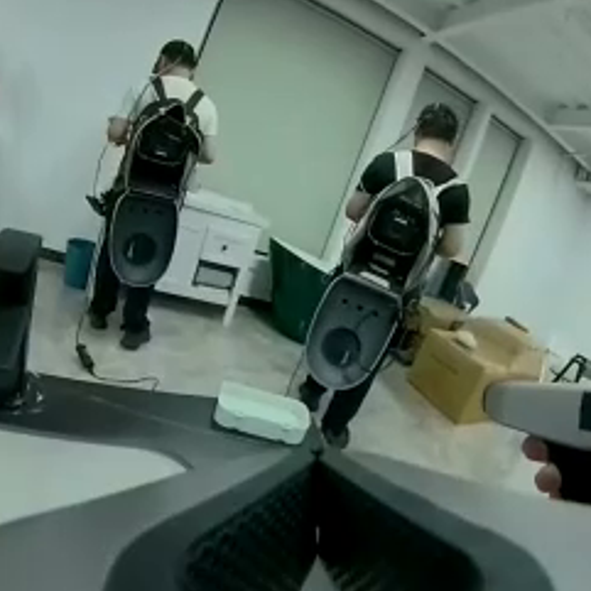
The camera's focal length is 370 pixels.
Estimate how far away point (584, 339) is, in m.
3.900
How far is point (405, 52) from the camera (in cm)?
292.3
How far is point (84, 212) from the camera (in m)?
2.402
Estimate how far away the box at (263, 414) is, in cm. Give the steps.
Actual span ≈ 12.0 cm
Opposite edges: (217, 402), (307, 427)
Span in pixels = √((307 − 217)² + (427 − 402)²) = 93 px
Depth = focal length × actual span / span in pixels = 370 × 12.0 / 93 = 47.7 cm
